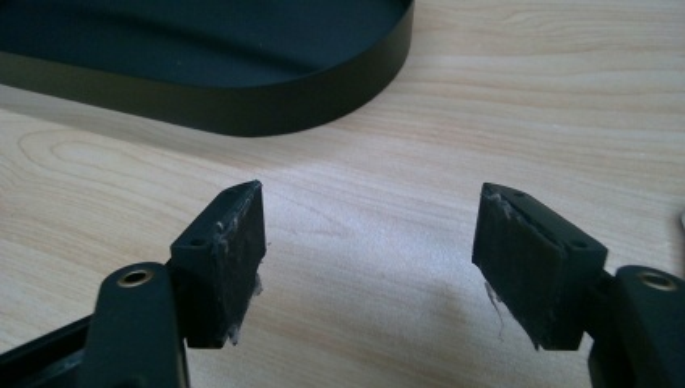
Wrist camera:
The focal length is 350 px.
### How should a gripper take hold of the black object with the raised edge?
Pinch its raised rim and keep it level.

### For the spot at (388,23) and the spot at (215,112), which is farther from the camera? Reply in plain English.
The spot at (388,23) is the more distant one.

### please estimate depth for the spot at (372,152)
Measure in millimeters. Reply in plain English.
Somewhere near 154 mm.

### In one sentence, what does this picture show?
An open black gripper is held over a light wood-grain surface, with a black, round-ended tray partly in view behind it.

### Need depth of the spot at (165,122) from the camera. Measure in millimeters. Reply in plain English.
The spot at (165,122) sits about 171 mm away.

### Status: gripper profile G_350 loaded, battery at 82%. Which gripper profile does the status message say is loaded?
G_350

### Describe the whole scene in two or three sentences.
Two black gripper fingers with worn, frayed pads reach in from the lower corners, open and with nothing between them. Beyond them, at the upper left, is part of a black tray with a rounded end and a raised rim. Everything sits over a pale wood-grain surface.

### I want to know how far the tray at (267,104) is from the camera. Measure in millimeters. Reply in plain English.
146 mm from the camera.

